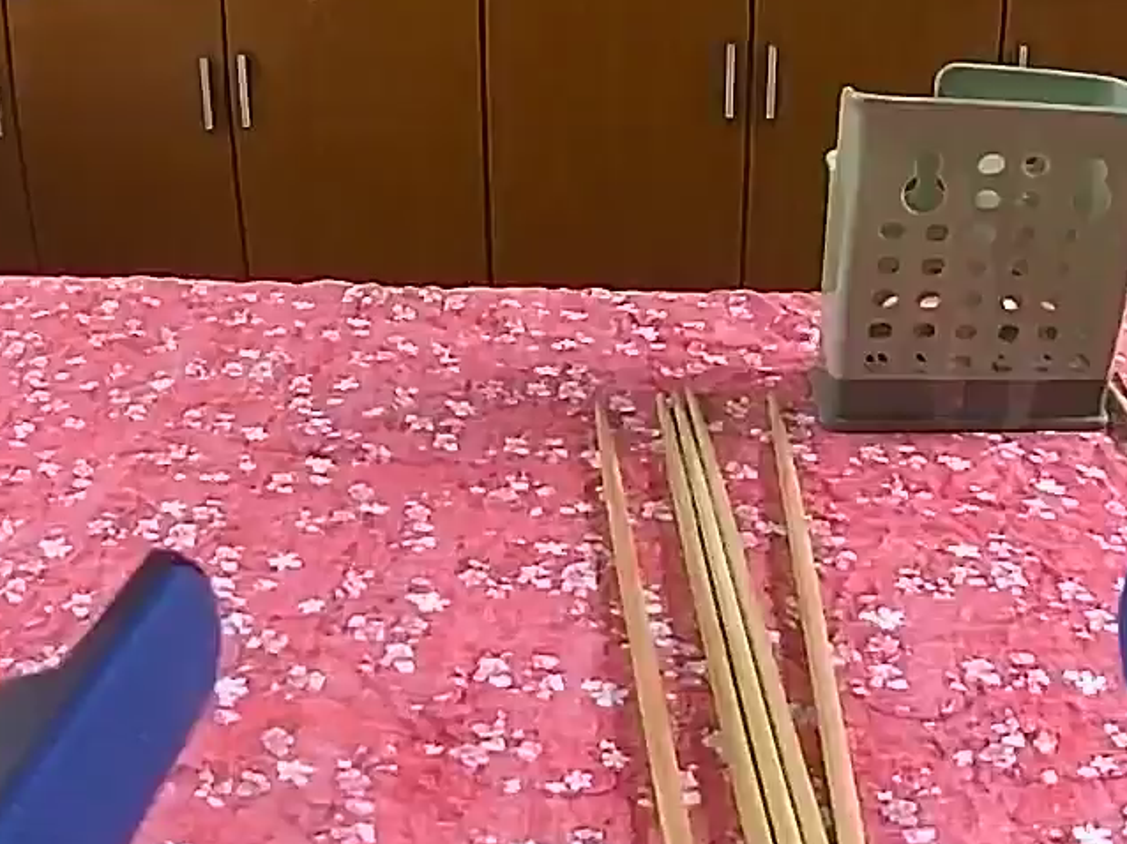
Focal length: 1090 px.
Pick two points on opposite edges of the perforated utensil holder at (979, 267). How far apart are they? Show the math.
True span ≈ 15.5 cm
Opposite edges: (981, 430), (1004, 67)
Apparent span = √((1004 − 981)² + (430 − 67)²) = 364 px
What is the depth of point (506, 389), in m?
0.467
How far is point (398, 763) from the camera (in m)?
0.263
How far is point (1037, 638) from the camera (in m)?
0.317
